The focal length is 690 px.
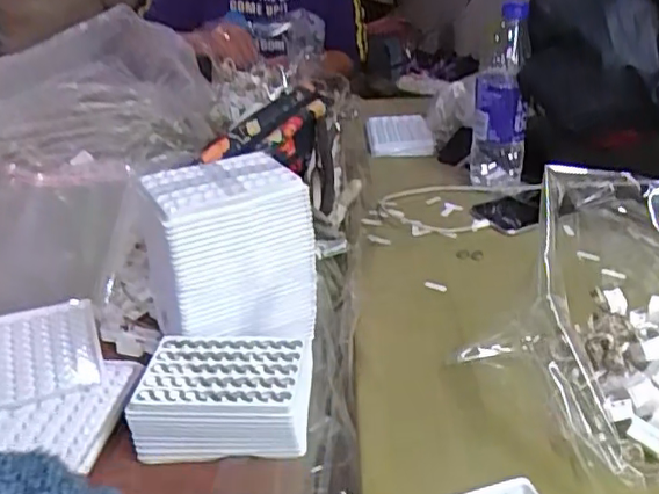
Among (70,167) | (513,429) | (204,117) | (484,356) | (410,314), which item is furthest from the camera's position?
(204,117)

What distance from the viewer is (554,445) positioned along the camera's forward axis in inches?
18.36

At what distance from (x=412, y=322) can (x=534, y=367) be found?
0.122 metres

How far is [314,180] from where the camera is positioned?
2.819 feet

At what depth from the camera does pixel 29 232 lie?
81.4cm

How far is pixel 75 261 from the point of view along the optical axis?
0.765 m

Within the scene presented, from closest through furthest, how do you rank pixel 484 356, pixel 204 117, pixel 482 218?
pixel 484 356
pixel 482 218
pixel 204 117

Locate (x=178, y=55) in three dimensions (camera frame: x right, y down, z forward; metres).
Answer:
(-0.246, -0.313, 1.144)

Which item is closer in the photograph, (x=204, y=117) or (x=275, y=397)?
(x=275, y=397)

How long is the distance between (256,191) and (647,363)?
0.336m

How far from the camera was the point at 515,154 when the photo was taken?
82.7cm

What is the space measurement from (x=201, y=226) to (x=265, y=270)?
0.230 feet

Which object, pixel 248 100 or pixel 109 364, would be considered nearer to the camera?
pixel 109 364

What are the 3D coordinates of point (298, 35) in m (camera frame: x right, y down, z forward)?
(-0.059, -0.409, 1.343)

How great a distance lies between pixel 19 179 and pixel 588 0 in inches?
26.69

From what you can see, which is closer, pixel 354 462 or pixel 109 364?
pixel 354 462

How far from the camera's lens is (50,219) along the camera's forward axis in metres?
0.804

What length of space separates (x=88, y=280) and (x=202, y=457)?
0.296 meters

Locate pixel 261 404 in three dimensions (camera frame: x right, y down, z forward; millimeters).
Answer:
(-49, 115, 511)

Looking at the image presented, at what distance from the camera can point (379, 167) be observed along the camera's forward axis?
0.940 meters

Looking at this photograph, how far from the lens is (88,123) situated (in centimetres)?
95.0

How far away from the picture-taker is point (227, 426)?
1.697ft

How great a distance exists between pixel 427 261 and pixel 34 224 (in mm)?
453
